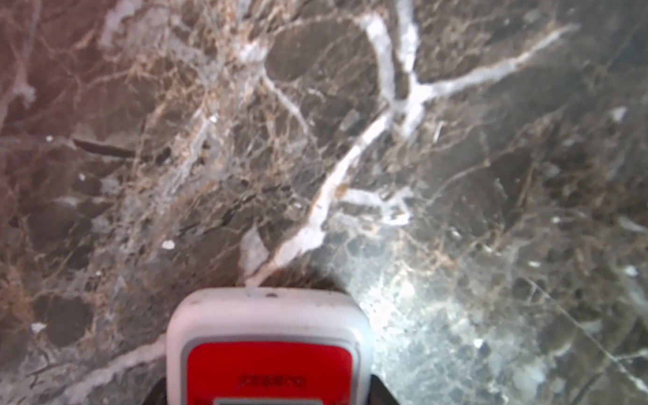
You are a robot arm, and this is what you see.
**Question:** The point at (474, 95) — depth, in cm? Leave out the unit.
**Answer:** 9.7

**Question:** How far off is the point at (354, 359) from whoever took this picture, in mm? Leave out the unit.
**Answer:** 81

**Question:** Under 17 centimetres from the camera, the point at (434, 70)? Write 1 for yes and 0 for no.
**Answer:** 1

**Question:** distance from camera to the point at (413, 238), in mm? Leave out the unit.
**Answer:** 99

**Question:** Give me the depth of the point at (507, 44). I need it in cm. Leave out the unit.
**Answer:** 9.7

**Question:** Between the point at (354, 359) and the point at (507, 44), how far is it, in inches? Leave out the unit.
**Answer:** 3.5

